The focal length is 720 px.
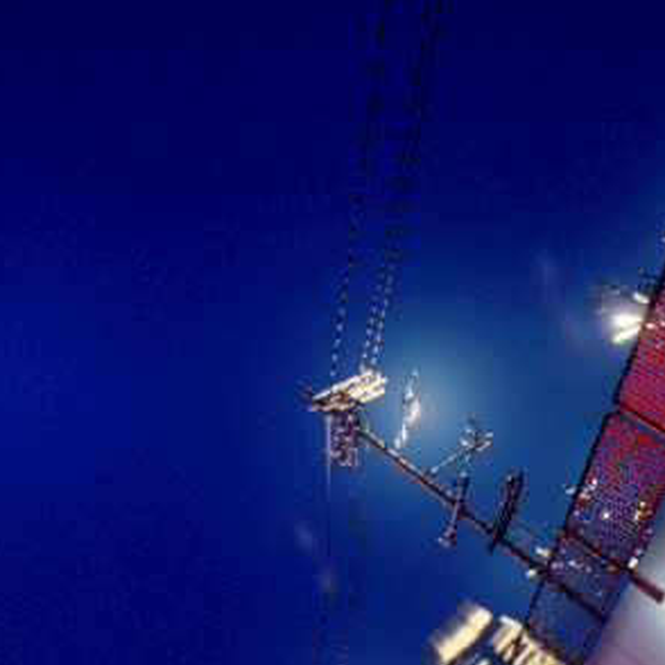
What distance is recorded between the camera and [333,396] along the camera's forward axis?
54.3 feet

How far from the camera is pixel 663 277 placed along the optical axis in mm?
8299

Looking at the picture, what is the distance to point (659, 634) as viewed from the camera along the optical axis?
9848mm

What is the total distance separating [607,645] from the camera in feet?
35.2
